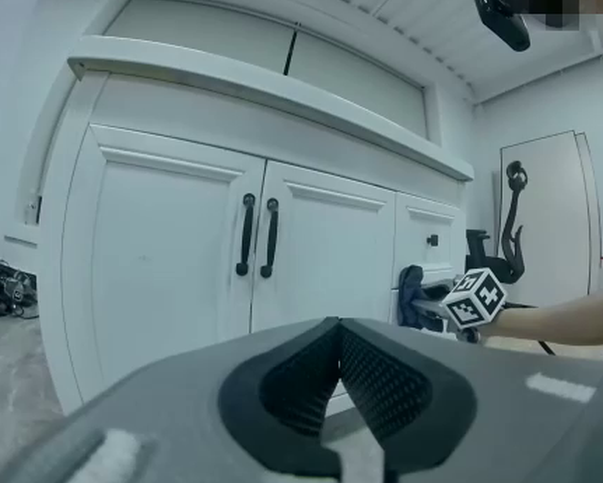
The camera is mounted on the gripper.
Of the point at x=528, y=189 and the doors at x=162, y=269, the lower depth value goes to the doors at x=162, y=269.
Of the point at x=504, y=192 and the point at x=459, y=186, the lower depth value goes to the point at x=459, y=186.
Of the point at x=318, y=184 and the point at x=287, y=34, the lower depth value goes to the point at x=318, y=184.
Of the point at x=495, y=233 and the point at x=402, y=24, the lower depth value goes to the point at x=402, y=24.
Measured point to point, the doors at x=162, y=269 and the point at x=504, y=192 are 2.68 m apart.
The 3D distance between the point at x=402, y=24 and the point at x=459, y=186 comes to 2.34 m.
